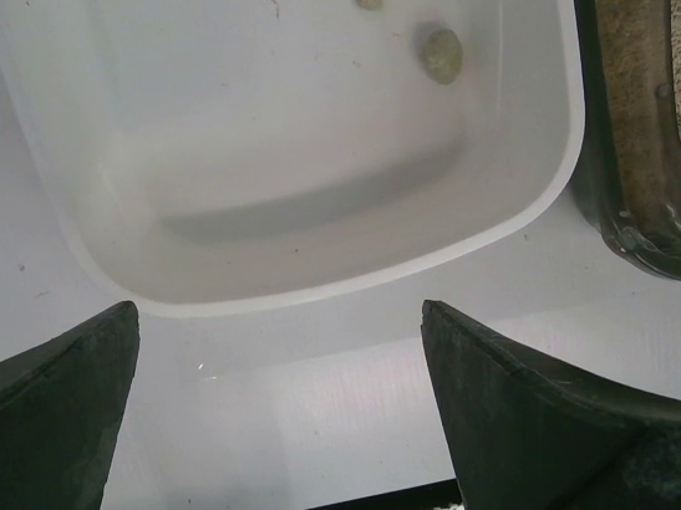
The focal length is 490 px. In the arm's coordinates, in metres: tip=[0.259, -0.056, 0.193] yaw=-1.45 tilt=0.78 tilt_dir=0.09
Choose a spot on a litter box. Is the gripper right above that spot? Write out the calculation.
Litter box: at (248, 143)
Spot straight below the gripper: (276, 259)
Offset right in the image ≈ -0.017 m
Offset up in the image ≈ 0.075 m
Image right, in the arm's axes = (cos(yaw), sin(yaw)) = (cos(-1.45), sin(-1.45)) = (0.121, -0.993)
Image up, in the arm's axes = (-sin(yaw), cos(yaw)) = (0.993, 0.121)
Move = offset right × image right + offset up × image up = -0.017 × (0.121, -0.993) + 0.075 × (0.993, 0.121) = (0.072, 0.026) m
Target = tip + move = (0.259, -0.056) + (0.072, 0.026) = (0.331, -0.030) m
Length of the move = √(0.072² + 0.026²) = 0.077 m
Lined up (within 0.02 m)? 0.077 ≥ 0.02, so no
